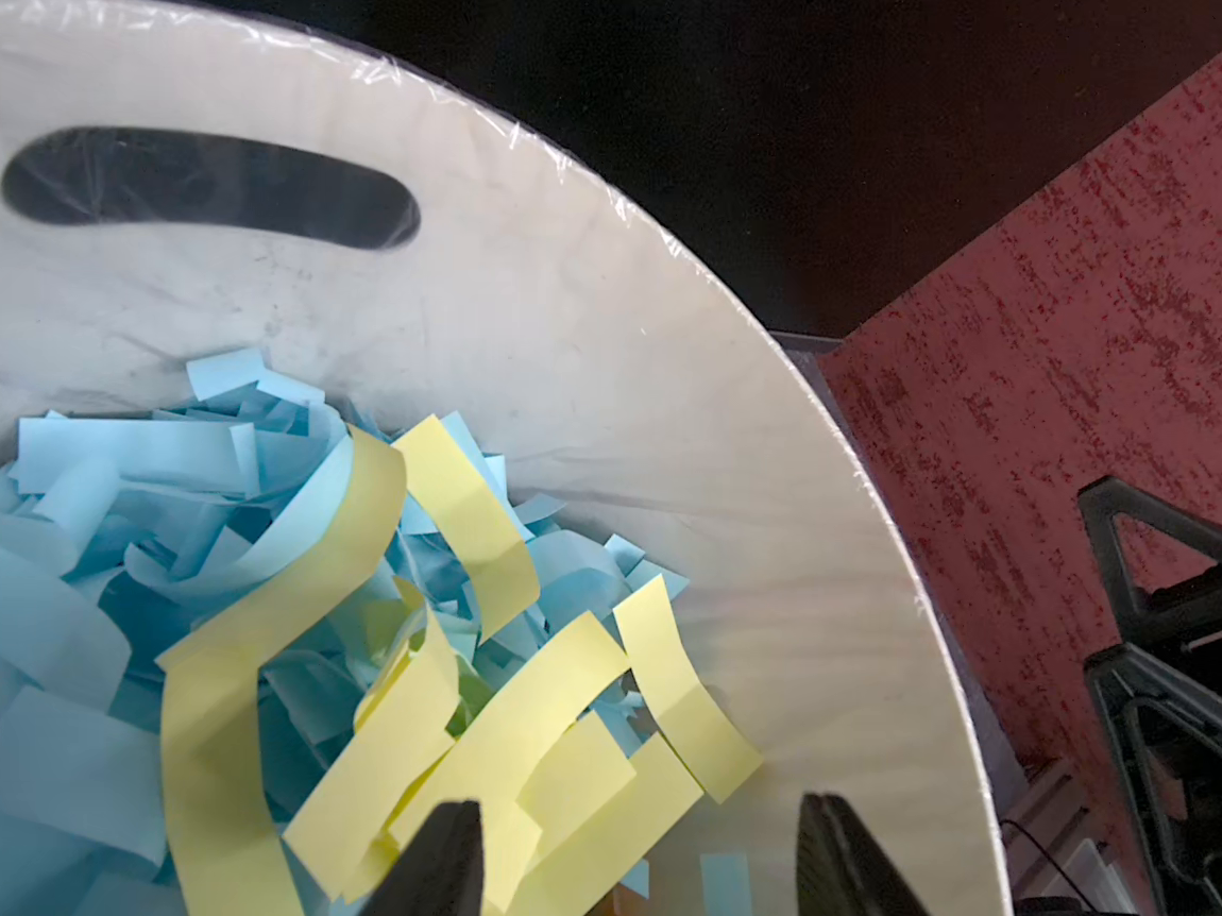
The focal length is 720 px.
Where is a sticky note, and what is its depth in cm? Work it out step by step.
Pixel: (723, 761)
Edges: (629, 596), (735, 788)
Span in pixels = √((735 - 629)² + (788 - 596)²) = 219 px
Actual span ≈ 6.2 cm
Distance from the camera = focal length · actual span / span in pixels = 720 · 6.2 / 219 = 20.4 cm
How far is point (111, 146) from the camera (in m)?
0.150
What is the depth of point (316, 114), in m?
0.167
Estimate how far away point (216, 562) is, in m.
0.184
